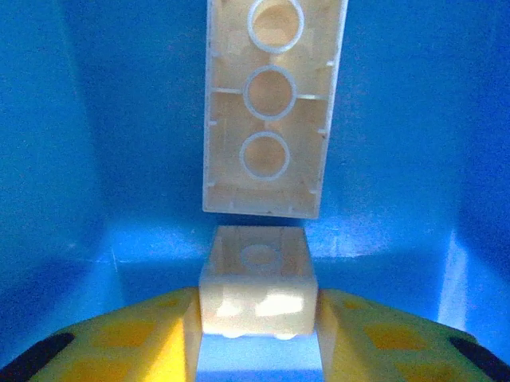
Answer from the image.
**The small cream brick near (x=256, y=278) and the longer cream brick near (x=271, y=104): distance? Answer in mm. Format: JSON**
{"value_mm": 48}

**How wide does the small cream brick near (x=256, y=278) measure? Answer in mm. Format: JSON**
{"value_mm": 32}

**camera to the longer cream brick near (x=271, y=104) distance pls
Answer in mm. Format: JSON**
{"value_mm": 82}

